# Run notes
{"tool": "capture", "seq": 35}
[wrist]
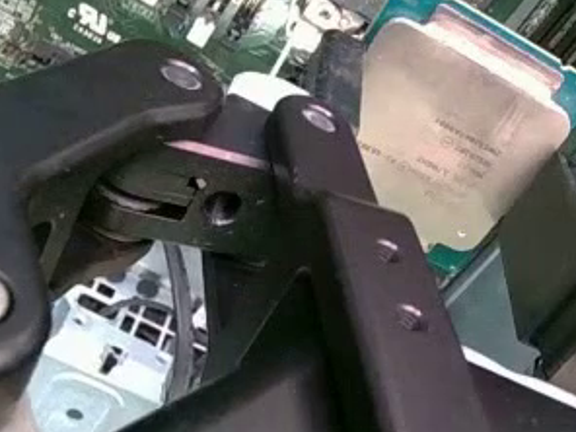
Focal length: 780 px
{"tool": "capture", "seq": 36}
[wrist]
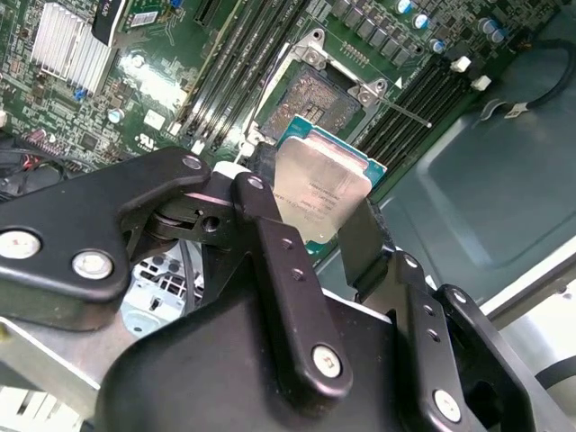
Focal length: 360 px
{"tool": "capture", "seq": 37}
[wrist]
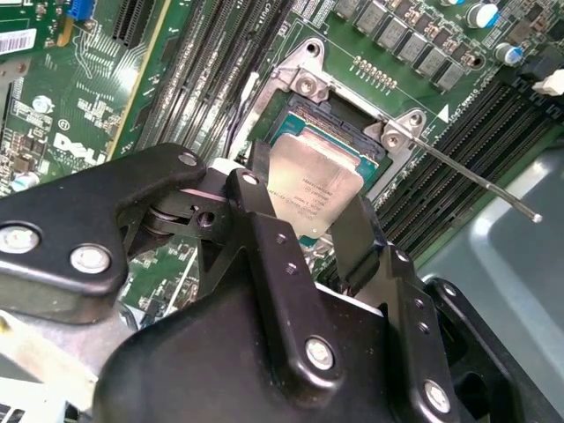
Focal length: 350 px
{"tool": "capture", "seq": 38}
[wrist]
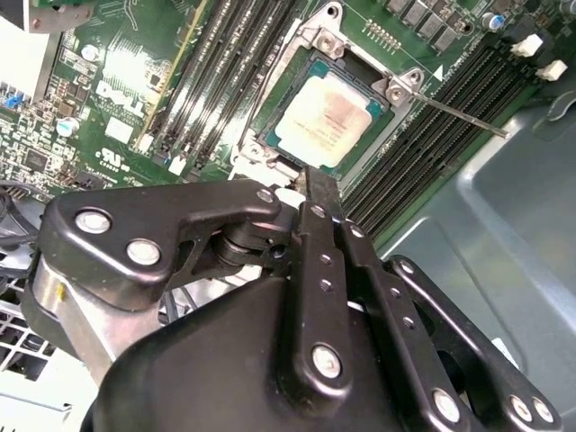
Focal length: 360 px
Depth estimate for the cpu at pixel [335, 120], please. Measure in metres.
0.195 meters.

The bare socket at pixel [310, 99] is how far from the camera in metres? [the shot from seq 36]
0.256 meters.

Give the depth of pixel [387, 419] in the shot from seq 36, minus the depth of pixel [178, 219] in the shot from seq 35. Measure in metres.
-0.038 meters.

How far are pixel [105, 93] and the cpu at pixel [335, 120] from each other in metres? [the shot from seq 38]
0.126 meters.

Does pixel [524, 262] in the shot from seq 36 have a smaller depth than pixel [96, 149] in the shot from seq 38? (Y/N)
Y.

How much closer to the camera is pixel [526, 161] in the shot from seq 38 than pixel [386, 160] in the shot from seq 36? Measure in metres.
0.091 meters.

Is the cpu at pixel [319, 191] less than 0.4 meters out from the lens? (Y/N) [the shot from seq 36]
Y.

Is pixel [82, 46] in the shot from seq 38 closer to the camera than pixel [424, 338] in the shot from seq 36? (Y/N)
N.

